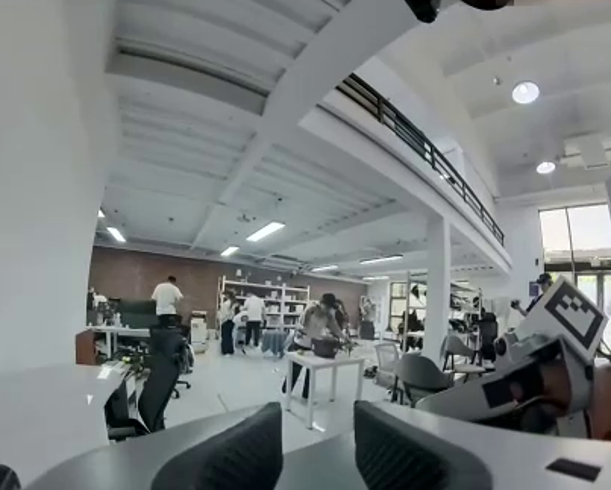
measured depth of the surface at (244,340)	500.6 cm.
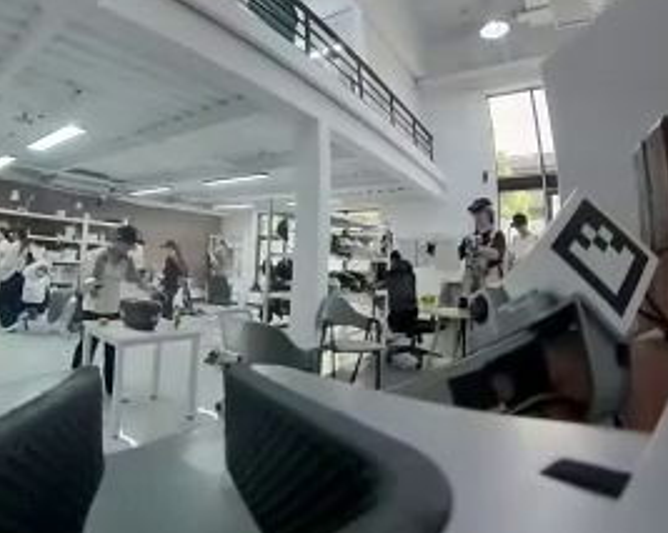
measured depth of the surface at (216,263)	582.2 cm.
